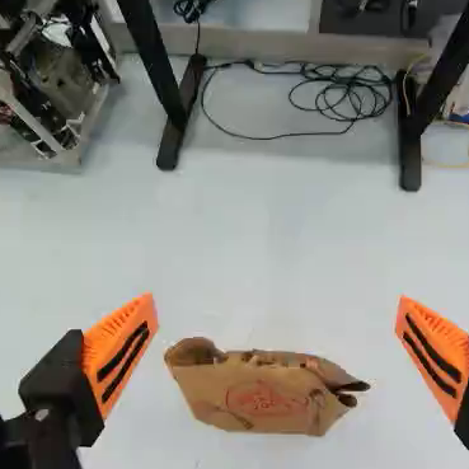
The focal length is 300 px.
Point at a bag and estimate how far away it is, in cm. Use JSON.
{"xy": [262, 395], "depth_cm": 61.2}
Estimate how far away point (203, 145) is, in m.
1.136
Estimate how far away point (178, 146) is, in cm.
111.2
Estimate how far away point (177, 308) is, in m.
0.908
